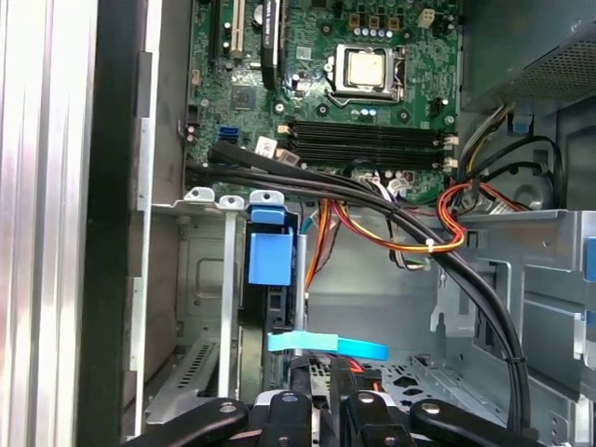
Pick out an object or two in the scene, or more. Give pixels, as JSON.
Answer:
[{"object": "light blue data cable", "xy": [326, 343]}]

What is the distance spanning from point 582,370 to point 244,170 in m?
0.232

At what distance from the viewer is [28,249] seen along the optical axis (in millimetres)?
164

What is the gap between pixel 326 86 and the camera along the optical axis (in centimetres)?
33.4

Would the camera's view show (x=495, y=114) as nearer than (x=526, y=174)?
Yes

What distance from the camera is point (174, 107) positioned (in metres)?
0.285

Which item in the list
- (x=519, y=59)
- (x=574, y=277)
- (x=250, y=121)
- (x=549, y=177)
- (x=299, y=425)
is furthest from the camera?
(x=549, y=177)

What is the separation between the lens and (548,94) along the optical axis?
305 mm

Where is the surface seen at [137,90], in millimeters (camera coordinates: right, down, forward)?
(-76, -65, 173)

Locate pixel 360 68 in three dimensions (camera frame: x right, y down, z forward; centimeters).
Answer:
(5.6, -14.5, 33.2)

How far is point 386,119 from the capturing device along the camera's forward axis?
338 mm

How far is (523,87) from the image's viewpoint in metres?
0.292

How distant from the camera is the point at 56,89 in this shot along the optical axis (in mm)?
167

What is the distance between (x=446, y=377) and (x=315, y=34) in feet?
1.076

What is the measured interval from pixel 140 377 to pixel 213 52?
0.269 meters

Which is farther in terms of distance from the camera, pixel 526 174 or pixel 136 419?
pixel 526 174

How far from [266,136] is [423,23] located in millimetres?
181

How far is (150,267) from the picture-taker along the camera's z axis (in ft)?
0.832
